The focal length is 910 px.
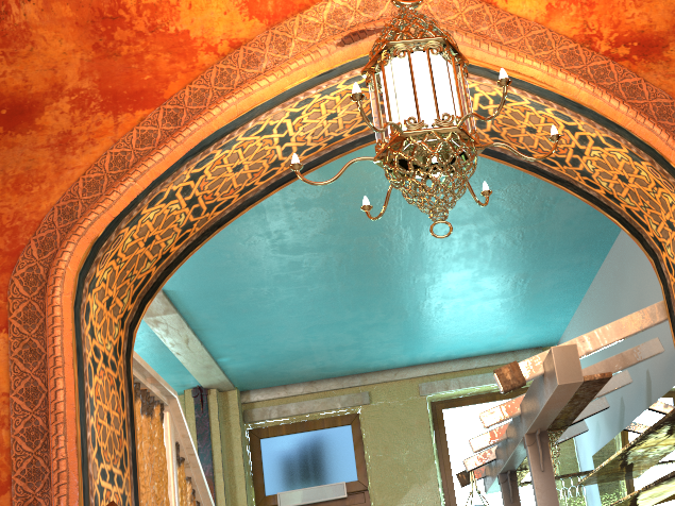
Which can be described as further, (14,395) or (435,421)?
(435,421)

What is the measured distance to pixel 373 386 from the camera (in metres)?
12.7

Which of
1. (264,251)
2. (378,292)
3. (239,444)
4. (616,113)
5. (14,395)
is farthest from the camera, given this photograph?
(239,444)

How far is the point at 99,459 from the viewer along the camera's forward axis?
16.9 feet

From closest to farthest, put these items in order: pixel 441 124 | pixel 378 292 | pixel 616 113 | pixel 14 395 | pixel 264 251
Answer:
pixel 441 124
pixel 14 395
pixel 616 113
pixel 264 251
pixel 378 292

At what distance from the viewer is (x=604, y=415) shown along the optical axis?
10.4 meters

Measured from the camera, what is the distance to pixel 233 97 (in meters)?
5.43

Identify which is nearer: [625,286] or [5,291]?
[5,291]

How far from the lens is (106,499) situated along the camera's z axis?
17.0 feet

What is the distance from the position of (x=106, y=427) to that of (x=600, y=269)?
622 centimetres

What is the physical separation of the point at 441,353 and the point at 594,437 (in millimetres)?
2475

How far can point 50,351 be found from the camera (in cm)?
495

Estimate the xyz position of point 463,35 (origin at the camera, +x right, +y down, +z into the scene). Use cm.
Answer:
(73, -128, 548)

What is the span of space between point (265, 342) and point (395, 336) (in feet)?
5.26

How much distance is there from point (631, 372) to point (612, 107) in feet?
14.8

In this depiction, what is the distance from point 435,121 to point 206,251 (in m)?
4.50

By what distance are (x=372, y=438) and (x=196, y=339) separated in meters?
3.31

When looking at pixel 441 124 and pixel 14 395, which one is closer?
pixel 441 124

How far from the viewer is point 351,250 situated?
8.64 metres

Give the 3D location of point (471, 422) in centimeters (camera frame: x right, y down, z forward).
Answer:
(189, 239, 1257)

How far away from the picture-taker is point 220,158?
228 inches

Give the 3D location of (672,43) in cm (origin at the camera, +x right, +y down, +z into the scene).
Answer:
(204, -132, 550)

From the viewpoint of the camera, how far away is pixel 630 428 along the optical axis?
9.07 m
